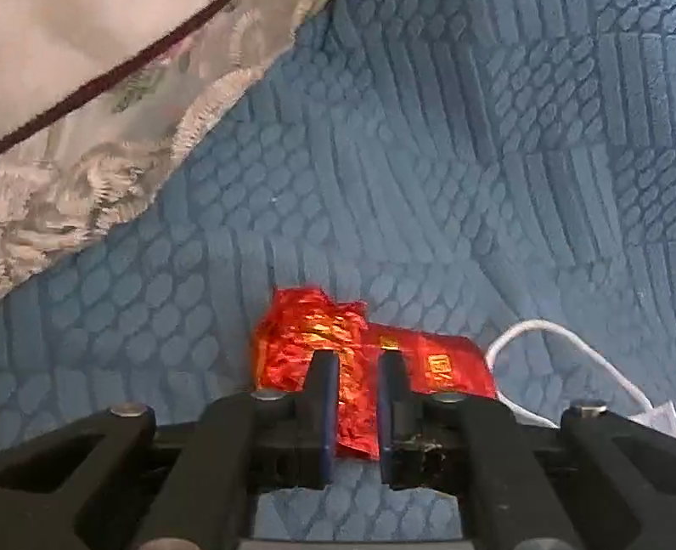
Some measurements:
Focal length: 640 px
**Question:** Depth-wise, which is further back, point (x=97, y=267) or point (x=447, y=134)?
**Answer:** Point (x=447, y=134).

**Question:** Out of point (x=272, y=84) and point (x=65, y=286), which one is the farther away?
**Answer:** Point (x=272, y=84).

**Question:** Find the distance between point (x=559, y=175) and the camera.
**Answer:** 31.0 cm.

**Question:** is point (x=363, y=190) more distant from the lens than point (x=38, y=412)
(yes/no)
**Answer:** Yes.

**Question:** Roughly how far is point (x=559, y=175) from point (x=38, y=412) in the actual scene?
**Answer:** 26.1 cm.

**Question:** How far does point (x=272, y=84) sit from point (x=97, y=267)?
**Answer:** 12.4 cm.

